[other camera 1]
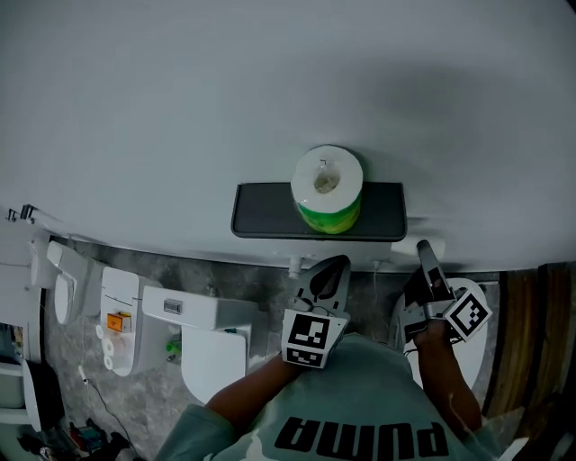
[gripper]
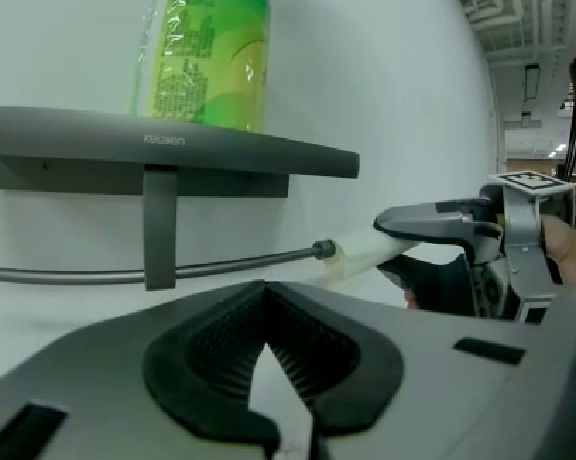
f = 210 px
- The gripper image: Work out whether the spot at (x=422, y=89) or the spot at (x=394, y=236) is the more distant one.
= spot at (x=422, y=89)
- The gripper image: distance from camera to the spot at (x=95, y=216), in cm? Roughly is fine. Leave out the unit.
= 13
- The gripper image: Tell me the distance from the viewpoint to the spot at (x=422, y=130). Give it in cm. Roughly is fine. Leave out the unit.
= 40
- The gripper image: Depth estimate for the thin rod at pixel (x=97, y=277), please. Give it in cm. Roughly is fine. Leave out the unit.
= 9
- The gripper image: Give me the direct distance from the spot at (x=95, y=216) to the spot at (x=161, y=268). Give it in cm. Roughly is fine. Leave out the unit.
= 10
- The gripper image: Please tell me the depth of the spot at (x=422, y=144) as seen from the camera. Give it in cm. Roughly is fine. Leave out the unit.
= 41
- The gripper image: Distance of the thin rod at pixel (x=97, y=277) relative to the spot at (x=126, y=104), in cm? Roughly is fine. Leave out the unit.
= 13
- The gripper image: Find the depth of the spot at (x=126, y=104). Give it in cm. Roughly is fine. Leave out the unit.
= 12
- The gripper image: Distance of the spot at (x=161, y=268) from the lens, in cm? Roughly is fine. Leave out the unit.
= 11
